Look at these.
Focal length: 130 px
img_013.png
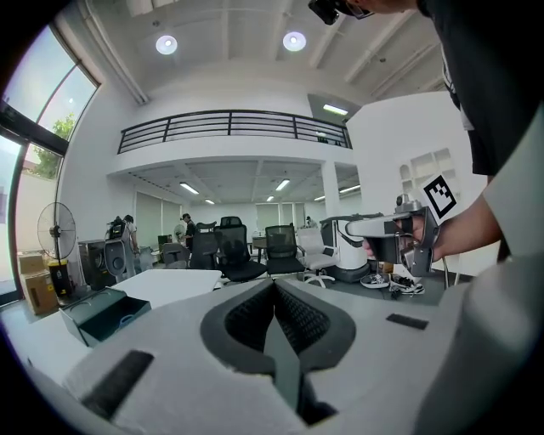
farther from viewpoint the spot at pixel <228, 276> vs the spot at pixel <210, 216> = the spot at pixel <210, 216>
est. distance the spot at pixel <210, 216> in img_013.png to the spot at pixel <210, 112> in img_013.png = 5.31m
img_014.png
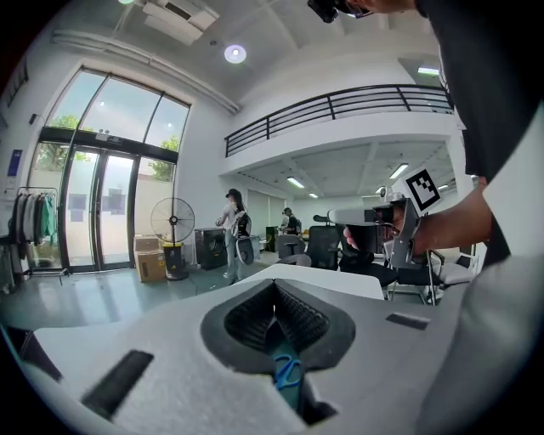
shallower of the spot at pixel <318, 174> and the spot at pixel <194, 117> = the spot at pixel <194, 117>
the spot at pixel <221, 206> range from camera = 3.85m
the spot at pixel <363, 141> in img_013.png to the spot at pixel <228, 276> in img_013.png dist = 4.01m
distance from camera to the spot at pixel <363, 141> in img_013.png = 2.54m
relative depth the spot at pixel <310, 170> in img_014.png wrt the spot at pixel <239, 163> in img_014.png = 0.63m
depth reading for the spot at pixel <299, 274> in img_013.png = 2.19m
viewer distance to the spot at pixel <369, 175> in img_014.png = 3.86m
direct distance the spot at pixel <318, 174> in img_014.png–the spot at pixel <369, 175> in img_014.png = 1.91m
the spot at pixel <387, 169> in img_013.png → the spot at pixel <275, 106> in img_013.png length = 3.20m
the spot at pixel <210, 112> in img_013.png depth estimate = 2.44m
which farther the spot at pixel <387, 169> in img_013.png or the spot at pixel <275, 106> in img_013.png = the spot at pixel <275, 106> in img_013.png
